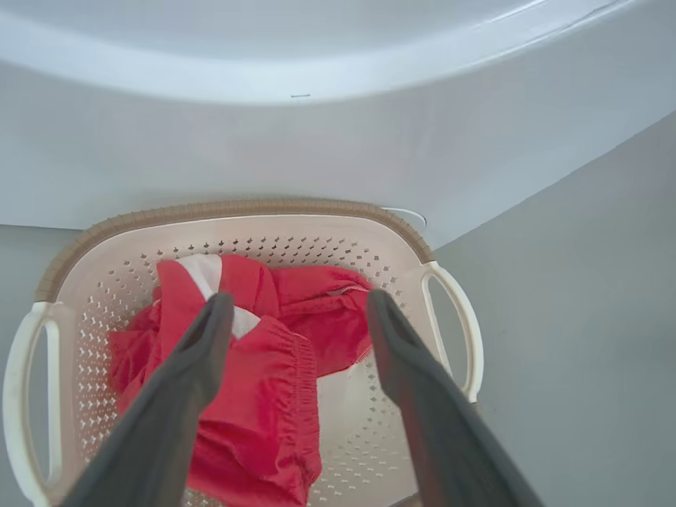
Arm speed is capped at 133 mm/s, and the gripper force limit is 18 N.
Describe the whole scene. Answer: A pale laundry-style basket with a tan rim and two white handles sits on a grey surface, holding a crumpled red garment with a white stripe. A large, smooth, light grey object with a curved edge fills the top of the view. Two dark gripper fingers reach in from the bottom.
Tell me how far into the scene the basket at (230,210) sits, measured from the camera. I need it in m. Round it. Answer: 0.26
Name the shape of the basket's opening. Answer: Rounded rectangle
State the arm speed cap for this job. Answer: The arm speed cap is 133 mm/s.
